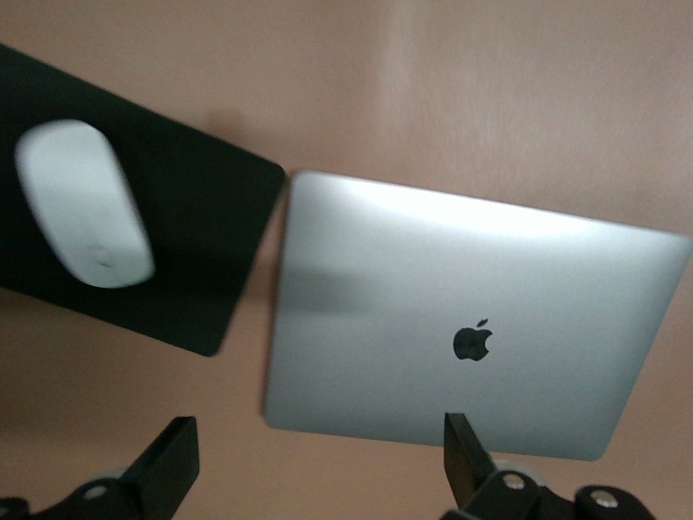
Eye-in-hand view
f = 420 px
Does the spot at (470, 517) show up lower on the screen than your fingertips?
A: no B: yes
B
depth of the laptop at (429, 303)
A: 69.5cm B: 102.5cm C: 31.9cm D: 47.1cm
C
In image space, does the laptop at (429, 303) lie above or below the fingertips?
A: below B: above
B
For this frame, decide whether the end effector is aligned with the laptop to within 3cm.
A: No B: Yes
A
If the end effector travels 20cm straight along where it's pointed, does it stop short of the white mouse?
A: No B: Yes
A
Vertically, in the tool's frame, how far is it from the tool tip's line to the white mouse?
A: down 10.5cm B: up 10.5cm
B
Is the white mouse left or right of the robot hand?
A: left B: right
A
